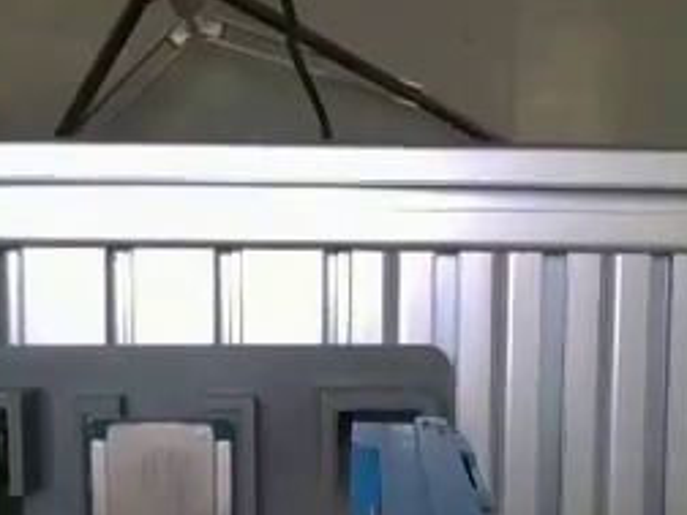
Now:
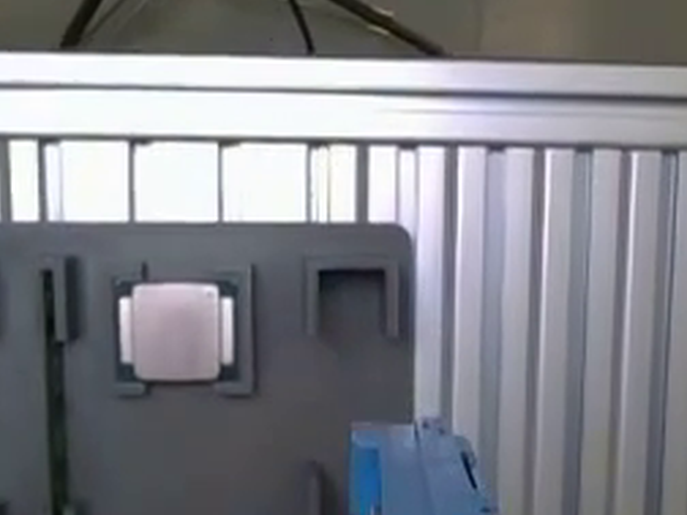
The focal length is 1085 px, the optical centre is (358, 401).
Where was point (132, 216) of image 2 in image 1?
[110, 339]
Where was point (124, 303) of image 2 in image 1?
[97, 447]
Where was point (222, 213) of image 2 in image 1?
[219, 335]
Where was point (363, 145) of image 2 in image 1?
[391, 251]
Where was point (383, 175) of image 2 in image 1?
[416, 287]
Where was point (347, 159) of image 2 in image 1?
[372, 267]
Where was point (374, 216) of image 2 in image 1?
[406, 337]
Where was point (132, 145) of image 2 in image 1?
[109, 253]
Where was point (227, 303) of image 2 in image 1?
[224, 447]
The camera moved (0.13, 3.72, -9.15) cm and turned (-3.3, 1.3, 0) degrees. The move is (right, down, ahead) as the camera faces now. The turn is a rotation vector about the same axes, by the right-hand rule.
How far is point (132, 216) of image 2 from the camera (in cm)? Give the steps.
In image 1: (110, 339)
Lens distortion: small
With the camera's turn undone = (110, 339) rotated by (3.3, -1.3, 0) degrees = (83, 276)
Parallax in y = 276 - 216 = 60 px
Pixels from centre = 276 - 401 = -125 px
Depth = (focal length * move down - pixels from centre * move ahead) / parallax = (1085 * 3.72 - (-125) * (-9.15)) / 60 = (4036.2 - 1143.75) / 60 = 2892.45 / 60 = 48.2 cm
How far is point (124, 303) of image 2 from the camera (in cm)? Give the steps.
In image 1: (97, 447)
Lens distortion: small
With the camera's turn undone = (97, 447) rotated by (3.3, -1.3, 0) degrees = (71, 385)
Parallax in y = 385 - 303 = 82 px
Pixels from centre = 385 - 401 = -16 px
Depth = (focal length * move down - pixels from centre * move ahead) / parallax = (1085 * 3.72 - (-16) * (-9.15)) / 82 = (4036.2 - 146.4) / 82 = 3889.8 / 82 = 47.4 cm
